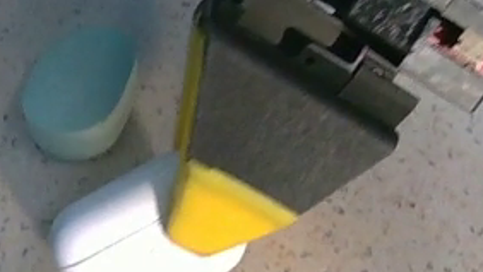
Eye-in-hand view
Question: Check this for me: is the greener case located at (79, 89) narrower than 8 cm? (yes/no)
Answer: Yes

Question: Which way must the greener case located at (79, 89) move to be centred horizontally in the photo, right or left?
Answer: Right

